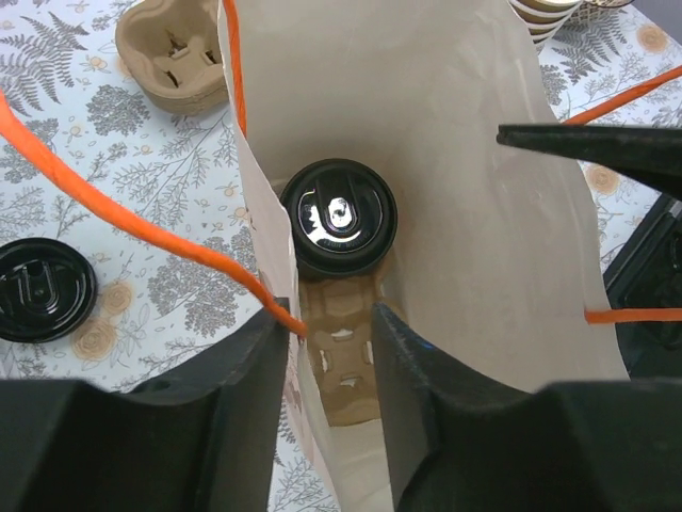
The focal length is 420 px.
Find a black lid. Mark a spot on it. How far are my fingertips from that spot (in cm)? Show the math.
Where the fingertips would meet: pixel (328, 310), depth: about 14.9 cm
Black lid: pixel (48, 285), depth: about 36.6 cm
Ahead = object depth - fingertip depth = 36.6 - 14.9 = 21.7 cm
Right of the fingertips: about -25.0 cm
Down from the fingertips: about 0.4 cm
Distance = sqrt(ahead^2 + right^2 + down^2) = sqrt(21.7^2 + (-25.0)^2 + 0.4^2) = 33.1 cm
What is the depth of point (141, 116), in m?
0.429
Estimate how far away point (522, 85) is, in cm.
17.3
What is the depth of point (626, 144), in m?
0.090
